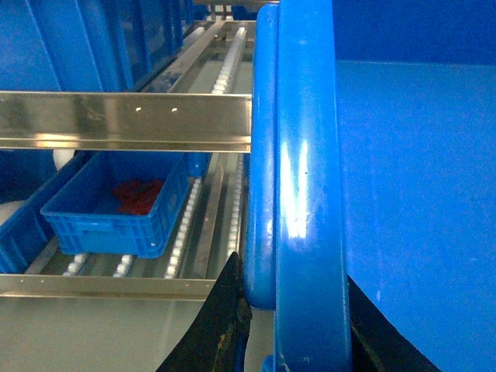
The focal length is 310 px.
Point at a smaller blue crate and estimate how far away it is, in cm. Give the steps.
Location: (122, 232)
Endpoints: (51, 201), (181, 206)
Span in pixels = sqrt((181 - 51)^2 + (206 - 201)^2) = 130 px
Real span ≈ 39.4 cm
Depth = focal length * real span / span in pixels = 310 * 39.4 / 130 = 94.0 cm
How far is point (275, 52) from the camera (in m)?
0.09
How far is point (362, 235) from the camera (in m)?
0.22
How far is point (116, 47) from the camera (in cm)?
45.7
